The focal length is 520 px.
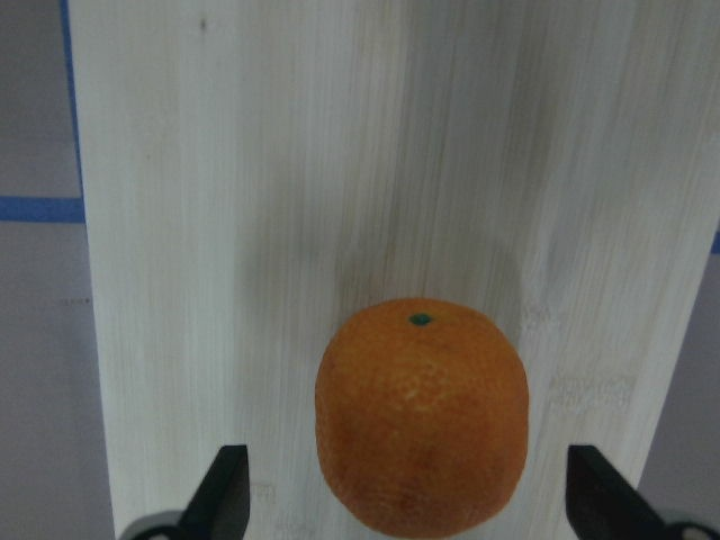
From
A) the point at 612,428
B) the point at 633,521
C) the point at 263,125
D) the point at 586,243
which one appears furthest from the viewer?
the point at 612,428

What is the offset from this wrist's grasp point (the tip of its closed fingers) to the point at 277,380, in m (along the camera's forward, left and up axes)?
(0.052, 0.047, 0.013)

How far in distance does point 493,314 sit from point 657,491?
0.474ft

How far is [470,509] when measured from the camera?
15.2 centimetres

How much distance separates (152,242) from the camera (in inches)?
7.54

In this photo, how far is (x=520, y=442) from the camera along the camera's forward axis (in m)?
0.161

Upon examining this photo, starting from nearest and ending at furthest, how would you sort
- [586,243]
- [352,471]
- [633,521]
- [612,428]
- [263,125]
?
[633,521]
[352,471]
[263,125]
[586,243]
[612,428]

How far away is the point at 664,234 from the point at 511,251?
60 millimetres

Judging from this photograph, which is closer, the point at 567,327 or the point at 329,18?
the point at 329,18

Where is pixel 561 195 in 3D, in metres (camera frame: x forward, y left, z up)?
(0.195, -0.074, 0.029)

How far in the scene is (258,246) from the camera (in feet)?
0.637

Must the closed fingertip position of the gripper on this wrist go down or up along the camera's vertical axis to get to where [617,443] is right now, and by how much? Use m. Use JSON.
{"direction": "down", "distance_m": 0.020}

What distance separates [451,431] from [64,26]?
0.606 ft

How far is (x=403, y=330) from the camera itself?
0.167m

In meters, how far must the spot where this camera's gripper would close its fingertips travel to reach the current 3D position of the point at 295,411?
0.070

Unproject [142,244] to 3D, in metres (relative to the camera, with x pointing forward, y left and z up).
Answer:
(0.192, 0.081, 0.010)

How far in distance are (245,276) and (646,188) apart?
154 millimetres

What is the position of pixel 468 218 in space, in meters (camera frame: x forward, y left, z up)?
(0.195, -0.040, 0.020)

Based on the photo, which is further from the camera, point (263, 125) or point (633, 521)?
point (263, 125)

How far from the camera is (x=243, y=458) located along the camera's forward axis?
14.2 cm

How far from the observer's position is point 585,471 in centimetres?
13.3

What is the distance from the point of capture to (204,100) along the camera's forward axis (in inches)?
6.98

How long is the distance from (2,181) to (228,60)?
0.328 feet

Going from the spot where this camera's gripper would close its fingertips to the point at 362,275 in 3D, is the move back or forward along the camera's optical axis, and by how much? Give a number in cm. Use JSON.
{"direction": "forward", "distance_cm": 4.0}

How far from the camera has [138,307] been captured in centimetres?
19.9

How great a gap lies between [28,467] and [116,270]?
117mm

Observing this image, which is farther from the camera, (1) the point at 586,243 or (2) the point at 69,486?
(2) the point at 69,486
